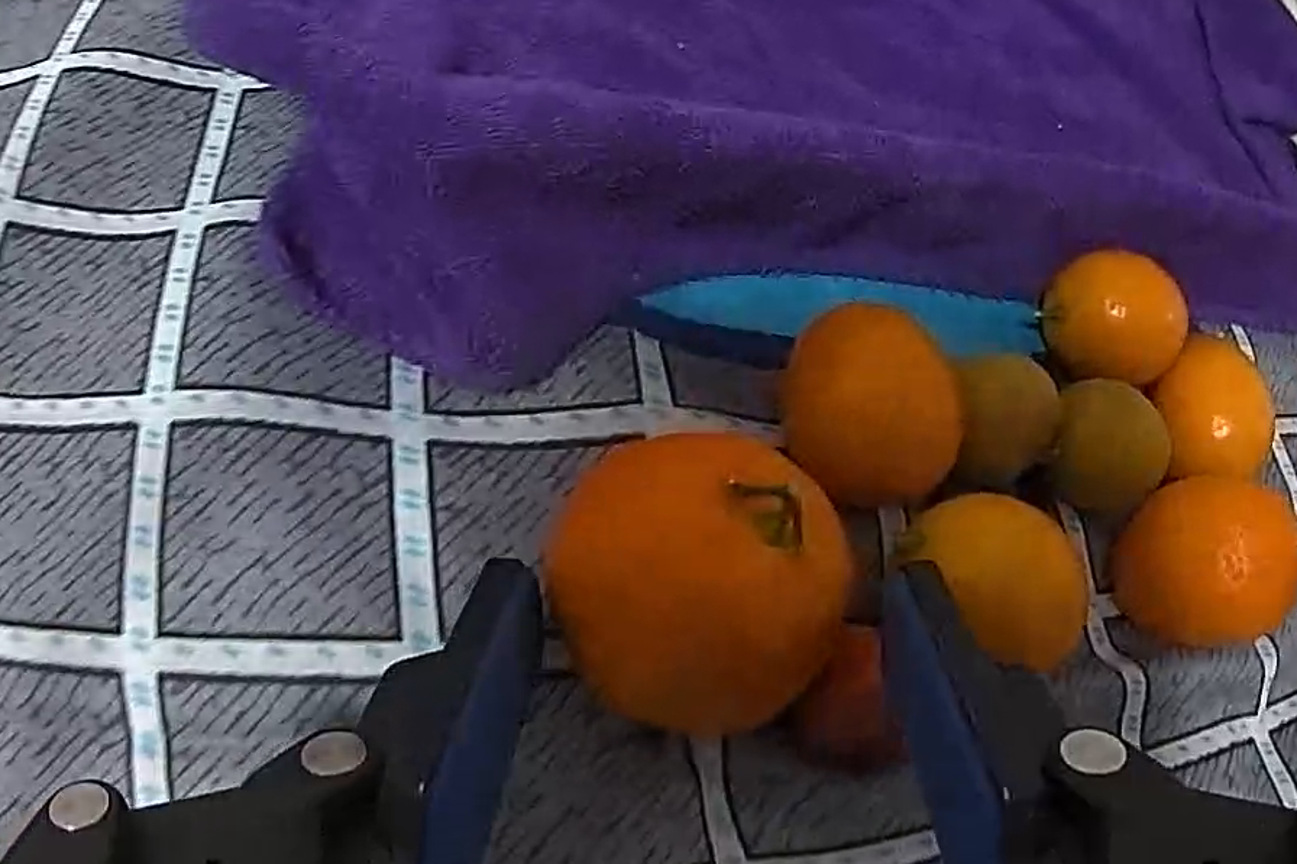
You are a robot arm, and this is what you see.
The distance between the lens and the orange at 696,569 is 11 centimetres.
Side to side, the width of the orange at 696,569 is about 4 centimetres.
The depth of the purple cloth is 20 centimetres.
